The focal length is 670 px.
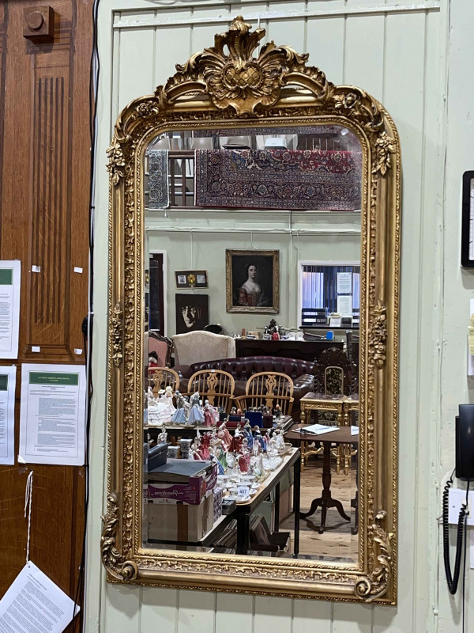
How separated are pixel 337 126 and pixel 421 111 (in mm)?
238

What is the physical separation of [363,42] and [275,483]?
1.30 metres

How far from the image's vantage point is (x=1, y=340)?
2178 millimetres

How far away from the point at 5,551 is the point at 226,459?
0.80 meters

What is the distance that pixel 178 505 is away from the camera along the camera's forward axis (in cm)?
203

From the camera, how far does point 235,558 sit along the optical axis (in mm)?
1975

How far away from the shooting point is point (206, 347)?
2.00m

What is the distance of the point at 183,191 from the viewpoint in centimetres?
200

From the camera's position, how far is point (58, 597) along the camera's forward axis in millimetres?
2123

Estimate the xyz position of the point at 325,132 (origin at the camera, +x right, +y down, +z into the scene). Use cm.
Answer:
(25, -52, 192)

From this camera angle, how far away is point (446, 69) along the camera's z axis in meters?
1.84

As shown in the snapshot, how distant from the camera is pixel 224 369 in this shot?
200 cm

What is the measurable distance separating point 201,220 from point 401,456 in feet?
2.93

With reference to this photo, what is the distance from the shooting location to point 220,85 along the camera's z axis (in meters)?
1.95

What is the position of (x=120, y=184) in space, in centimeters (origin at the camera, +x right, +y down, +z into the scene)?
(-35, -39, 202)

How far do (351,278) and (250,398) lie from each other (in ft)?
1.51

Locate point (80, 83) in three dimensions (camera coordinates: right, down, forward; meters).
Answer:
(-0.49, -0.73, 2.11)

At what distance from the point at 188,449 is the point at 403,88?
122 cm
